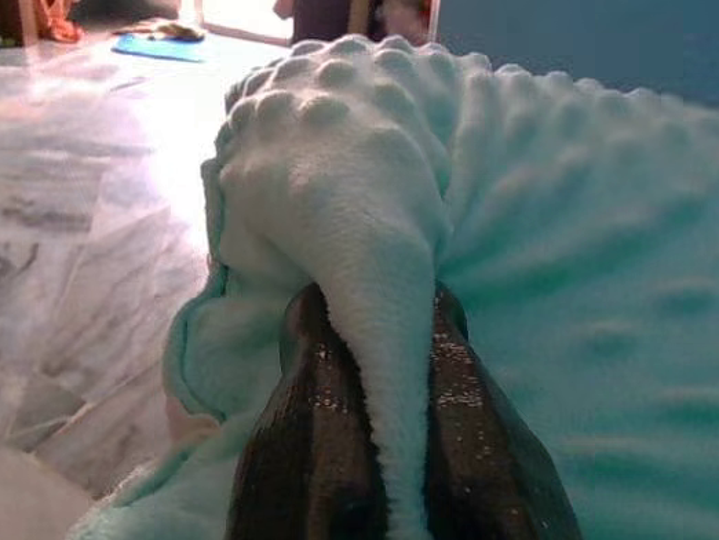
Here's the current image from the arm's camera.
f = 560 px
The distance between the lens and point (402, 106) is 12.0 cm.
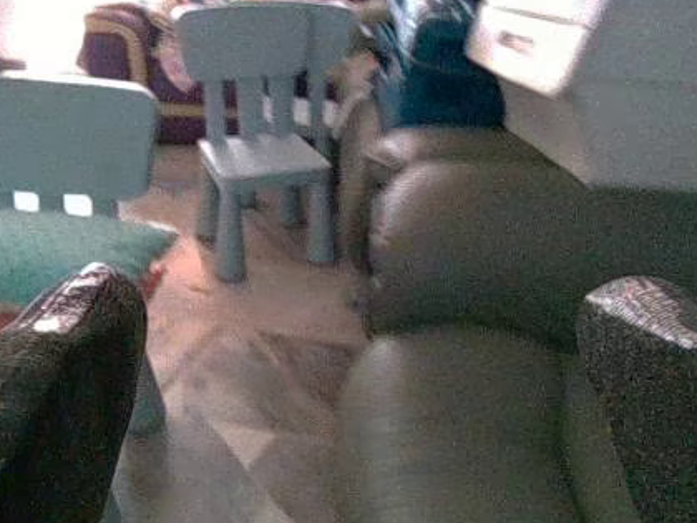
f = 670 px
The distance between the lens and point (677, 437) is 7.9 cm.
